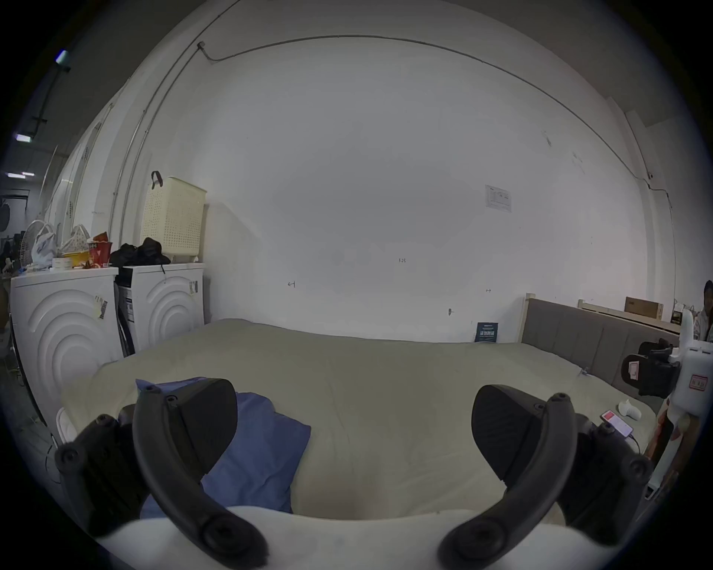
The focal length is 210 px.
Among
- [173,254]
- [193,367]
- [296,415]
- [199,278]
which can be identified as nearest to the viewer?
[296,415]

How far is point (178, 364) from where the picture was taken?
55.3cm

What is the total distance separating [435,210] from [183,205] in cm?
152.1

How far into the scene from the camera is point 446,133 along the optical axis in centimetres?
103.7

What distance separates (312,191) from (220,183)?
2.305ft

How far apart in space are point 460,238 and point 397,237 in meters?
0.382

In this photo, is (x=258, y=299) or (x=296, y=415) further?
(x=258, y=299)

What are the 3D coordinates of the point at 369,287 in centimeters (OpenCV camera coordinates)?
(7.2, 1.0, 118.4)

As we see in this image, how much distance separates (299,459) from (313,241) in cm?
104.8

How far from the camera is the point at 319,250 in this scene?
46.19 inches

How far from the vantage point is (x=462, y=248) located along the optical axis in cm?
112.9

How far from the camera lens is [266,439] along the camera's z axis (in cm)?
36.8

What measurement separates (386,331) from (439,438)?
2.628 feet

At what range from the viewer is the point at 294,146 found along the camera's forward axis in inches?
43.20

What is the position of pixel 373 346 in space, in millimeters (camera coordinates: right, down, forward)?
(83, 308, 1040)

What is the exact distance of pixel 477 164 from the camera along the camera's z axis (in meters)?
1.053

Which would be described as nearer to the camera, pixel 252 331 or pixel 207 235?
pixel 252 331

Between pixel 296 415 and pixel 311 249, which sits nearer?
pixel 296 415

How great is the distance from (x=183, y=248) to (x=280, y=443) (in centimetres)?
125.9

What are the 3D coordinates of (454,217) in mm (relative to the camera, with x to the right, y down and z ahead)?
(570, -403, 1109)

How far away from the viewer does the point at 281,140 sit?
3.588 feet

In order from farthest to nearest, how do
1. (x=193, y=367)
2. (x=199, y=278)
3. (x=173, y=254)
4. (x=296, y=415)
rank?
1. (x=199, y=278)
2. (x=173, y=254)
3. (x=193, y=367)
4. (x=296, y=415)

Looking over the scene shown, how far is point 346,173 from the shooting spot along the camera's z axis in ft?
3.641
